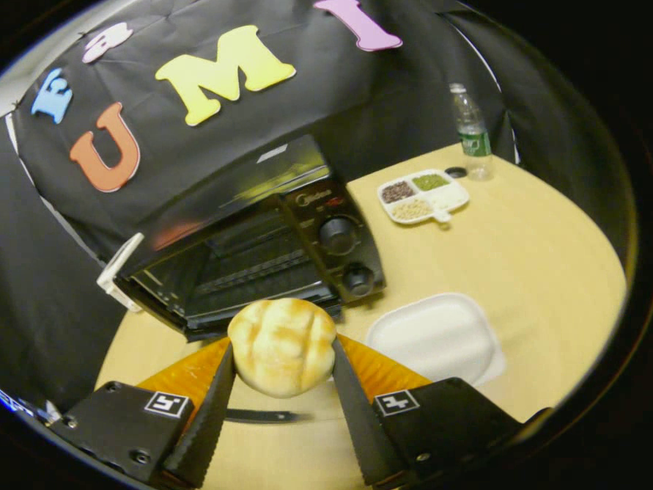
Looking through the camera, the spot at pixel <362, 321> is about 300 millimetres away.
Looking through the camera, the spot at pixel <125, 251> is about 484 millimetres away.
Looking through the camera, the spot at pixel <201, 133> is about 516 millimetres away.
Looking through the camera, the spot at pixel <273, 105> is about 513 millimetres away.
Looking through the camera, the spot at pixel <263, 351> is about 112 millimetres away.
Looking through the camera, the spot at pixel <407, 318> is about 275 millimetres away.
